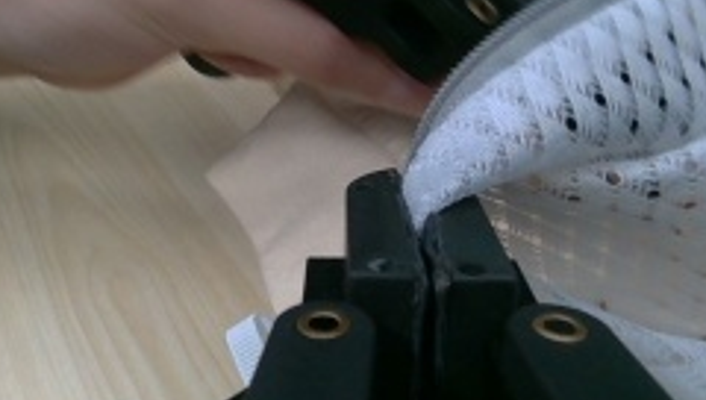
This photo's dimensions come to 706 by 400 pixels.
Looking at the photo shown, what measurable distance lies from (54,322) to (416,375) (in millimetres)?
170

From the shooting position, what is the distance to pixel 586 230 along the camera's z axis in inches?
4.79

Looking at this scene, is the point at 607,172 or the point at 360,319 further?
the point at 607,172

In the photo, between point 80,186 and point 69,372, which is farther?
point 80,186

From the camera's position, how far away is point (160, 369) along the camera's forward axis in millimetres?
197

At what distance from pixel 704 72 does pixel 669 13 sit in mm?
11

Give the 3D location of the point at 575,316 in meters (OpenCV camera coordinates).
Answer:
(0.024, 0.013, 0.071)

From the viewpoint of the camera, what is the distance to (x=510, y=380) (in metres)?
0.07

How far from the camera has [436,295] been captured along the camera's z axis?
3.02 inches

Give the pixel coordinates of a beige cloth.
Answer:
(307,180)

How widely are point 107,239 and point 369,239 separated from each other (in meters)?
0.17

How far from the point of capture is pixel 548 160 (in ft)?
0.32

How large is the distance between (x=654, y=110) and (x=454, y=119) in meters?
0.03

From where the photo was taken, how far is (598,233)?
0.402 feet

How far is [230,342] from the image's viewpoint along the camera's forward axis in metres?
0.20

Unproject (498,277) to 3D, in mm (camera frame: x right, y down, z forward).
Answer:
(17, 9, 74)

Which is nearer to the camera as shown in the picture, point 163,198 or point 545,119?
point 545,119

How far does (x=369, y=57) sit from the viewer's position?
0.473 feet
